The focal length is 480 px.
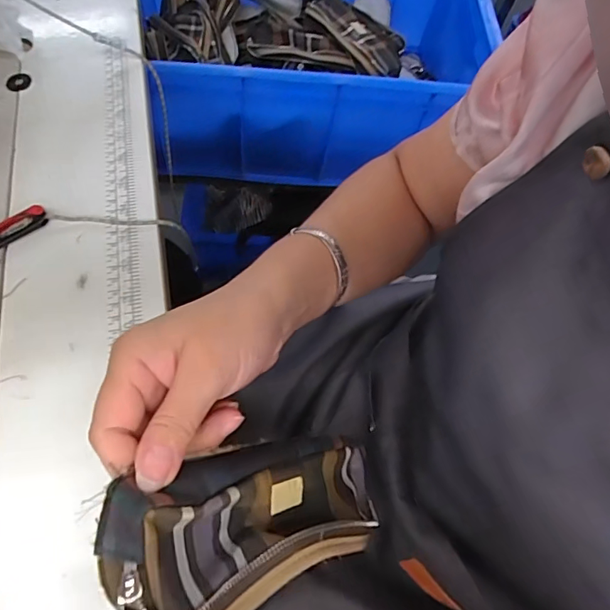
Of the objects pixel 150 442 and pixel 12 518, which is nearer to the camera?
pixel 150 442

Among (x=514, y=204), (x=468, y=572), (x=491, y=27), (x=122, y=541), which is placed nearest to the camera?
(x=122, y=541)

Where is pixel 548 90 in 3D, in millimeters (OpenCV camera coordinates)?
(115, -102, 231)

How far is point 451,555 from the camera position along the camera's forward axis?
1.196 feet

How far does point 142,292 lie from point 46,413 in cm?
9.7

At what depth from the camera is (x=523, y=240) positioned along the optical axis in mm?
257

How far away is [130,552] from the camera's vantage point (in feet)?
0.662

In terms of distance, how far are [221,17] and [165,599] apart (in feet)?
2.395

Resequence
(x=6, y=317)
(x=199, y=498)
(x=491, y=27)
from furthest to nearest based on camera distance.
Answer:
(x=491, y=27), (x=6, y=317), (x=199, y=498)

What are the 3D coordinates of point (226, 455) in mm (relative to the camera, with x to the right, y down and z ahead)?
(-42, 78, 258)

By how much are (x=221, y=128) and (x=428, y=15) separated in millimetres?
420

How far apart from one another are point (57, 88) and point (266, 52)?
0.306m

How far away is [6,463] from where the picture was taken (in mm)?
280

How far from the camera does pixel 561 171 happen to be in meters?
0.232

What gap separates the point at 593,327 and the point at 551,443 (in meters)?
0.058

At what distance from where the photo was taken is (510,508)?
0.890 feet

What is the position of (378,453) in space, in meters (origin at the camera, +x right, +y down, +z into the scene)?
(0.058, 0.118, 0.406)

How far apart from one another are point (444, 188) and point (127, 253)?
0.243 meters

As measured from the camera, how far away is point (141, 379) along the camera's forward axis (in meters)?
0.234

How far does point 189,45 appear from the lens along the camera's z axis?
601 mm

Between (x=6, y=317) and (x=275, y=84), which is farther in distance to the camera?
(x=275, y=84)

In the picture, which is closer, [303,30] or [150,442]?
[150,442]

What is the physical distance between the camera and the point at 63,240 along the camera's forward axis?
0.344 meters
